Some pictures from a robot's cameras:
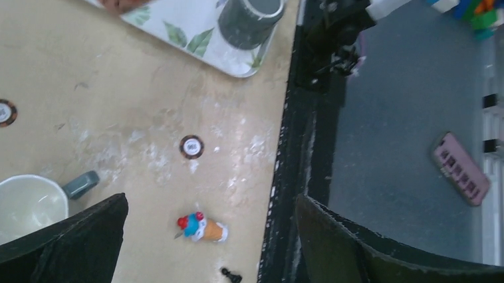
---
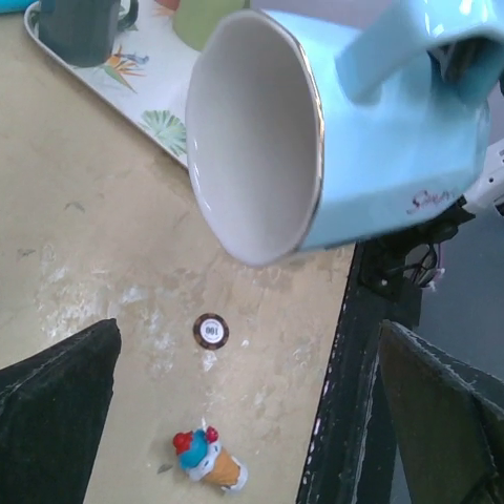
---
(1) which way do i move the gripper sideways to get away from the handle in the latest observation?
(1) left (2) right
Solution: 1
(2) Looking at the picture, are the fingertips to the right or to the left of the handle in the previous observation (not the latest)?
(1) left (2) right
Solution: 2
